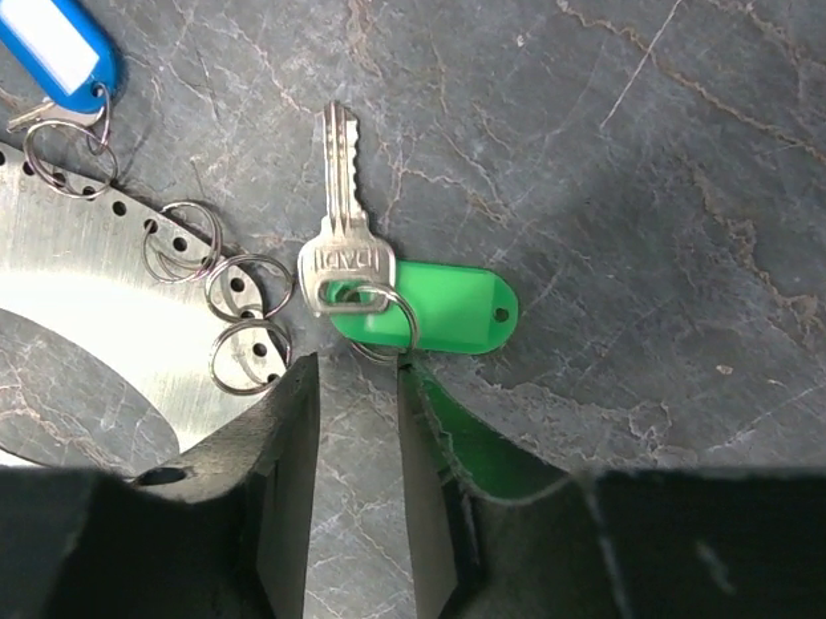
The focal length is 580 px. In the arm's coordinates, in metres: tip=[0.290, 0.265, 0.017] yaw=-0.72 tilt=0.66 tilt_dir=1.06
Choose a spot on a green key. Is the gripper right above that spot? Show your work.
Green key: pixel (428, 307)
Where the gripper would land: (363, 355)
Error right in the image ≈ 0.017 m
Error up in the image ≈ 0.017 m
Image right, in the arm's axes = (cos(yaw), sin(yaw)) = (cos(-0.72), sin(-0.72)) = (0.752, -0.659)
Image up, in the arm's axes = (-sin(yaw), cos(yaw)) = (0.659, 0.752)
Move = error right × image right + error up × image up = 0.017 × (0.752, -0.659) + 0.017 × (0.659, 0.752) = (0.024, 0.002) m
New position = tip + move = (0.290, 0.265) + (0.024, 0.002) = (0.314, 0.267) m
Distance to move = √(0.024² + 0.002²) = 0.024 m
Lined up (within 0.02 m)? 0.024 ≥ 0.02, so no
